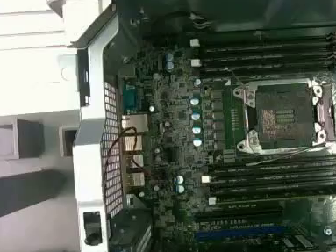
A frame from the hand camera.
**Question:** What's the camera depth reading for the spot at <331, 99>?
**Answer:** The depth is 34.6 cm.

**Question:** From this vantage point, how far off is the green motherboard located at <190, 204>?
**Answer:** About 35.7 cm from the camera.

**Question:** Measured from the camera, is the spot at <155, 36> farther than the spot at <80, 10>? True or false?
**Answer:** True.

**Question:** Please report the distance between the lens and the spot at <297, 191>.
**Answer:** Roughly 34.6 cm from the viewpoint.

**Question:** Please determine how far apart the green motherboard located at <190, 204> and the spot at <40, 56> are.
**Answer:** I'd say 22.6 cm.

